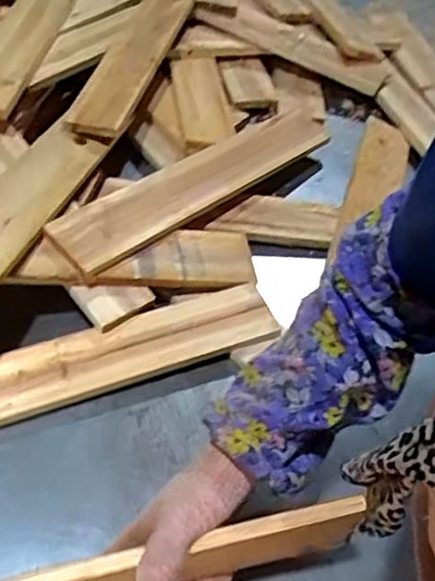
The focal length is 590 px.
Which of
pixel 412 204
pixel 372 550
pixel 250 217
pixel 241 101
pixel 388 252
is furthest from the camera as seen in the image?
pixel 241 101

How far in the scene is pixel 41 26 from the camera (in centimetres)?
87.4

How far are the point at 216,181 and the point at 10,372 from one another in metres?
0.372

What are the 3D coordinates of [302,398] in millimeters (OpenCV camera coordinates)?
(69, 88, 475)

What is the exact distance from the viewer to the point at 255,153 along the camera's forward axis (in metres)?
0.866

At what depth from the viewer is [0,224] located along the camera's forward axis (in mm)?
647

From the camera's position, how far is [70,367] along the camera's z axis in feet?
2.095

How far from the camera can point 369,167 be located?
2.939ft

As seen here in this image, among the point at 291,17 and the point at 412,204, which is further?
the point at 291,17

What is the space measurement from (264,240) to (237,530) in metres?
0.444

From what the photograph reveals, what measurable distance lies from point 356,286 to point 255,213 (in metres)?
0.387

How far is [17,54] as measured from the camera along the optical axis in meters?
0.808

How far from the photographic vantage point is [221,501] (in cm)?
44.8

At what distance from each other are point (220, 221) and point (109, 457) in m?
0.349

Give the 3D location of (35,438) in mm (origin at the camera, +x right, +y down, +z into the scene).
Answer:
(-195, 158, 608)

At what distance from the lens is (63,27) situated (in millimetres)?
914

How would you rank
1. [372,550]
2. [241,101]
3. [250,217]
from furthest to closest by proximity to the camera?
[241,101], [250,217], [372,550]

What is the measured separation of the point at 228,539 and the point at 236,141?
578mm

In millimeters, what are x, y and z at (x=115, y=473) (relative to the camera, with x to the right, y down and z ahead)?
(-105, 188, 587)

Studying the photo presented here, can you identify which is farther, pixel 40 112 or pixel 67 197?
pixel 40 112

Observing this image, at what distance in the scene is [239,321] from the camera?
0.699 metres

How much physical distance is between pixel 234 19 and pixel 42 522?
873mm
